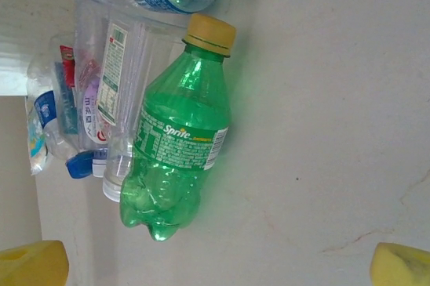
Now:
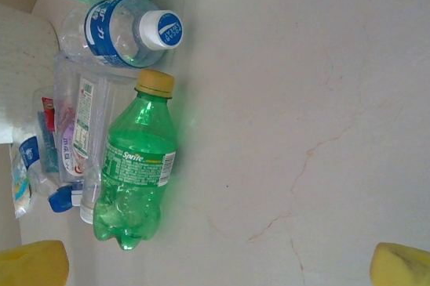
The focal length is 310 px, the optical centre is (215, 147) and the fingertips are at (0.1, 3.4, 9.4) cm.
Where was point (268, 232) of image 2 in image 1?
[354, 247]
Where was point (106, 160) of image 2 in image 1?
[140, 132]
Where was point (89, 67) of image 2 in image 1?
[121, 9]
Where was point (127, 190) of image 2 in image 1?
[166, 173]
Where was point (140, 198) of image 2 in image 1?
[180, 183]
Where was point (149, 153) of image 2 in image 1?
[197, 128]
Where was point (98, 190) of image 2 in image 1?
[125, 164]
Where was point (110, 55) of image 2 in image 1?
out of view
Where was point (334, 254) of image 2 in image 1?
out of view
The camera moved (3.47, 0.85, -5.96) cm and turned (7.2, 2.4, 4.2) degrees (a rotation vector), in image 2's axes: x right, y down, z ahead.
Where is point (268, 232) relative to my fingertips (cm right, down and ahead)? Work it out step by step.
Match in image 1: (354, 247)
Lens distortion: small
Corrected for the turn = (354, 247) rotated by (-7.2, -2.4, -4.2) degrees = (353, 279)
Disparity in x = 353 − 268 = 85 px
Pixels from centre = 353 − 215 = 138 px
Depth = (focal length × move right − pixels from centre × move ahead) / disparity = (310 × 3.47 − 138 × (-5.96)) / 85 = (1075.7 − (-822.48)) / 85 = 1898.18 / 85 = 22.3 cm
Right of the camera = (x − centre x) × depth / focal length = (268 − 215) × 22.3 / 310 = 3.8 cm
Down from the camera = (y − centre y) × depth / focal length = (232 − 147) × 22.3 / 310 = 6.1 cm
Offset = (right, down, depth) − fingertips = (3.8, 6.1, 22.3) − (0.1, 3.4, 9.4) = (3.7, 2.7, 12.9) cm
Between the fingers? no
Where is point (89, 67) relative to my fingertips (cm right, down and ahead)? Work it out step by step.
Match in image 1: (121, 9)
Lens distortion: small
Corrected for the turn = (121, 9) rotated by (-7.2, -2.4, -4.2) degrees = (103, 59)
Disparity in x = 103 − 89 = 14 px
Pixels from centre = 103 − 215 = -112 px
Depth = (focal length × move right − pixels from centre × move ahead) / disparity = (310 × 3.47 − (-112) × (-5.96)) / 14 = (1075.7 − 667.52) / 14 = 408.18 / 14 = 29.2 cm
Right of the camera = (x − centre x) × depth / focal length = (89 − 215) × 29.2 / 310 = -11.9 cm
Down from the camera = (y − centre y) × depth / focal length = (67 − 147) × 29.2 / 310 = -7.5 cm
Offset = (right, down, depth) − fingertips = (-11.9, -7.5, 29.2) − (0.1, 3.4, 9.4) = (-12.0, -10.9, 19.8) cm
Between the fingers? no
